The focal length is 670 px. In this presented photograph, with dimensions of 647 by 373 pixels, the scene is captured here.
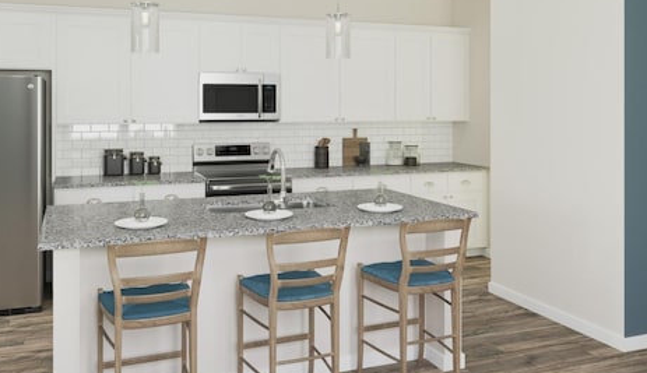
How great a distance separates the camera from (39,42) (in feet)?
17.8

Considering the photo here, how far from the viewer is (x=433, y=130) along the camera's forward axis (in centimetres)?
732

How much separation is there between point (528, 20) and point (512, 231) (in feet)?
5.27

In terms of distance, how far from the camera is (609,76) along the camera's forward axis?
14.0ft

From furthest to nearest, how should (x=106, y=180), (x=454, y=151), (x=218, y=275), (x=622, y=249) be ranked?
(x=454, y=151) → (x=106, y=180) → (x=622, y=249) → (x=218, y=275)

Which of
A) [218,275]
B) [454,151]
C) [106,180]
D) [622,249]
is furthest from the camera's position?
[454,151]

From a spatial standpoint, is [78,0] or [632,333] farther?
[78,0]

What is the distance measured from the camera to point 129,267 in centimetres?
335

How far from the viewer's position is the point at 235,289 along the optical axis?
3.55 meters

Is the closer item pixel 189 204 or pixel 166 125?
pixel 189 204

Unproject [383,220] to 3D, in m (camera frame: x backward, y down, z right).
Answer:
(-3.48, 0.17, 0.31)

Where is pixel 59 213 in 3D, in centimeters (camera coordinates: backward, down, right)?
(-364, 15, -145)

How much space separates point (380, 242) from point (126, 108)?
2904 mm

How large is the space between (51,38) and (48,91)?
0.44m

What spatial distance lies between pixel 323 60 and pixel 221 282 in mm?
3392

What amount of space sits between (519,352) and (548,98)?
1826 mm

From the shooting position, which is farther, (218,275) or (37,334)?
(37,334)

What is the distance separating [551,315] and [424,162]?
2.76m

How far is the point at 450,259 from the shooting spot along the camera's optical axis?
13.6 ft

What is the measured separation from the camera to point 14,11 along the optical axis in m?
5.36

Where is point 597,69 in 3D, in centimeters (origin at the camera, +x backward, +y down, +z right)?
(-438, -76, 176)

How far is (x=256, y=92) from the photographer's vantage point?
6139mm

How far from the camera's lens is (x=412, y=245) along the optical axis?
13.0 ft
